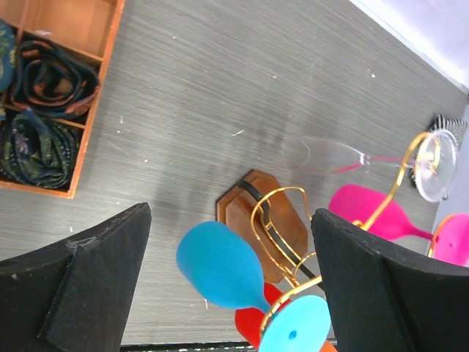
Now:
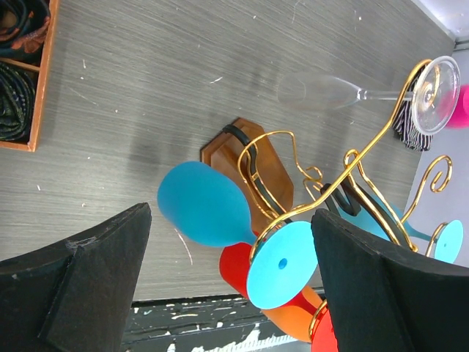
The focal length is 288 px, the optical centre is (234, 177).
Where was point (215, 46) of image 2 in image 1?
[237, 103]
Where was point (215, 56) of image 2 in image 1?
[237, 111]
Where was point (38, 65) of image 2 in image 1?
[84, 123]
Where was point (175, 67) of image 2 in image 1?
[201, 121]
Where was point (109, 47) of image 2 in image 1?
[144, 105]
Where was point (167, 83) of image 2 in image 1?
[193, 136]
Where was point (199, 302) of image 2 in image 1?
[212, 348]
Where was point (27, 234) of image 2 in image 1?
hidden
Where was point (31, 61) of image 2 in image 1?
[79, 120]
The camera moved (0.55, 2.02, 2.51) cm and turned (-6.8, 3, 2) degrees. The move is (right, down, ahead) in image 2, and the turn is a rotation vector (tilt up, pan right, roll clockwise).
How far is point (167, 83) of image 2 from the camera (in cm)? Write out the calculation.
In image 1: (193, 136)
Lens distortion: small
Corrected for the turn = (193, 136) rotated by (6.8, -3, -2) degrees = (174, 102)
Parallax in y = 102 - 83 = 19 px
Pixels from centre = 102 - 177 = -75 px
Depth = (focal length · move down - pixels from centre · move ahead) / parallax = (288 · 2.02 - (-75) · 2.51) / 19 = (581.76 - (-188.25)) / 19 = 770.01 / 19 = 40.5 cm
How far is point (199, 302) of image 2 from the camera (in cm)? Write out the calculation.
In image 1: (212, 348)
Lens distortion: small
Corrected for the turn = (212, 348) rotated by (6.8, -3, -2) degrees = (204, 306)
Parallax in x = 204 - 199 = 5 px, too small to triangulate
Depth ≈ 52.3 cm
